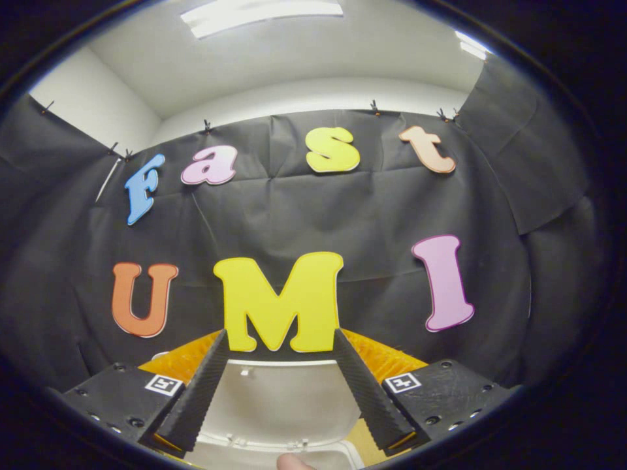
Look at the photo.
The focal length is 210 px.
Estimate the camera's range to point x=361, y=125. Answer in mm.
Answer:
734 mm
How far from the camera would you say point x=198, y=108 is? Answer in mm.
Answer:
1419 mm
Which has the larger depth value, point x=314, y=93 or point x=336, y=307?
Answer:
Point x=314, y=93
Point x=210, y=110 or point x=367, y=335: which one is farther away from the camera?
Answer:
Point x=210, y=110
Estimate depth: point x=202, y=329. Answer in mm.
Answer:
462 mm
